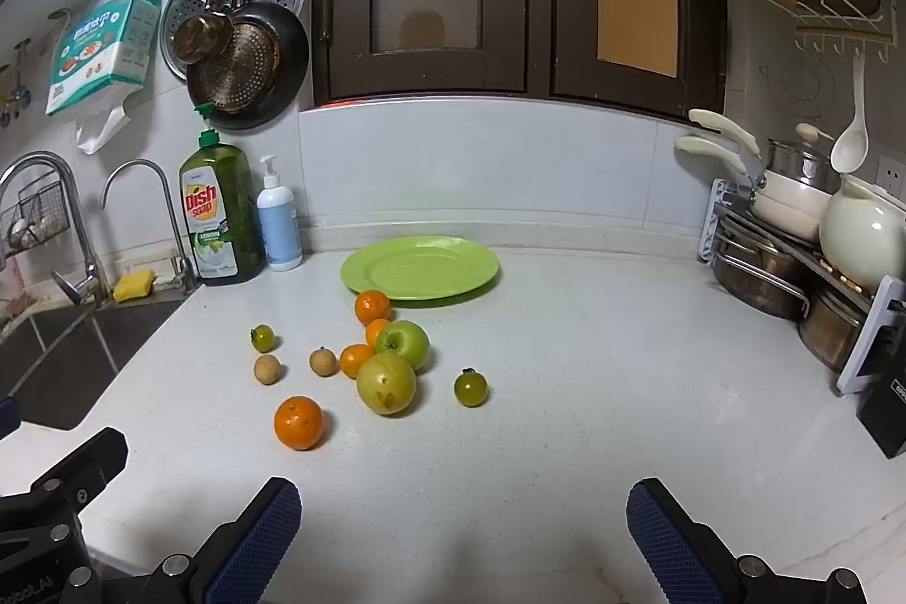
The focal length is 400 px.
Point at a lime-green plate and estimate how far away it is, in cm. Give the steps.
Position in the image: (410, 268)
Edge pixels: (340, 271), (498, 264)
Size in pixels = sqrt((498 - 340)**2 + (271 - 264)**2) = 158 px
Real size ~ 21.9 cm
Depth = focal length * real size / size in pixels = 400 * 21.9 / 158 = 55.4 cm
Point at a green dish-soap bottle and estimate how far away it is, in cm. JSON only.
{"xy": [216, 181], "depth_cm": 45.3}
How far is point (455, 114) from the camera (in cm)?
52.9
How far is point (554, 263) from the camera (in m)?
0.596
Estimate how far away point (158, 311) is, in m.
0.563
